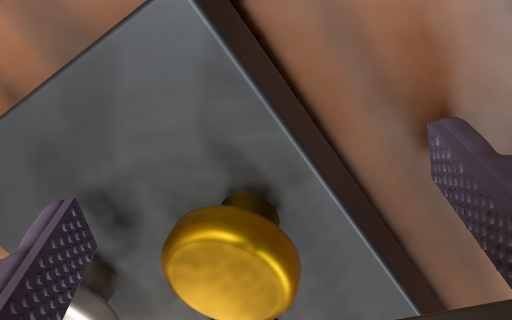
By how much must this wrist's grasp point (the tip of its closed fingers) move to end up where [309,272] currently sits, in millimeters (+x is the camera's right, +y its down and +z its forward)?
(19, 29, 10)

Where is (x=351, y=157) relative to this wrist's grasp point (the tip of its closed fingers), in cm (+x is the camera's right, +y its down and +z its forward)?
(3.4, -1.0, 1.3)

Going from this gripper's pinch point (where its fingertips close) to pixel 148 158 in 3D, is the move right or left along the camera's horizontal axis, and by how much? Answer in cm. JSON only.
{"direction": "left", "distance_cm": 3.3}

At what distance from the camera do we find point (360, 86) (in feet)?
0.49

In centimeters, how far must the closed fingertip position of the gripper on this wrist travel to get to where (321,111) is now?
3.4

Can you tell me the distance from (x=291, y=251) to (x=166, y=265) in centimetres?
3.5

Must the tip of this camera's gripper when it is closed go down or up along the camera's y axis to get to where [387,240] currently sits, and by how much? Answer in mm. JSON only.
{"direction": "down", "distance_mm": 18}

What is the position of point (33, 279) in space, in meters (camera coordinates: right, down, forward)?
(-0.056, 0.030, 0.121)

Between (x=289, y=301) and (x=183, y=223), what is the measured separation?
0.04 meters

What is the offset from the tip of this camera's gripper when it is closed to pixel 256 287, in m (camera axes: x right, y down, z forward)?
(0.001, 0.026, -0.023)

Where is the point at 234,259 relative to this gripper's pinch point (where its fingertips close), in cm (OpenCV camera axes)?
(-0.4, 1.7, -2.7)

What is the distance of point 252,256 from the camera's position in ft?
0.40

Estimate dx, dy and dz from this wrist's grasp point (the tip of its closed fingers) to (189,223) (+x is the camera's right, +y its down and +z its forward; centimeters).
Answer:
(-1.7, 0.8, -2.5)

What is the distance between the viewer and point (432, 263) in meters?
0.18

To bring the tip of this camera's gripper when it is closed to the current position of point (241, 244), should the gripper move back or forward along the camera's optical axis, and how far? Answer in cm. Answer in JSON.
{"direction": "back", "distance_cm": 3.1}

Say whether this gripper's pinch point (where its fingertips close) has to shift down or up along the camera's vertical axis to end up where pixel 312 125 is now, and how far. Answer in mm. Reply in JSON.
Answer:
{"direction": "up", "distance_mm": 19}

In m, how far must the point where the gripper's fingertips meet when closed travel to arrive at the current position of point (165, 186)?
0.03

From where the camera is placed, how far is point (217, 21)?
0.400ft

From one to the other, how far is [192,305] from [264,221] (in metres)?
0.04

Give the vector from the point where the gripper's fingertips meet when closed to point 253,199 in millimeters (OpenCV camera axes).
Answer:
(0, 3, -5)
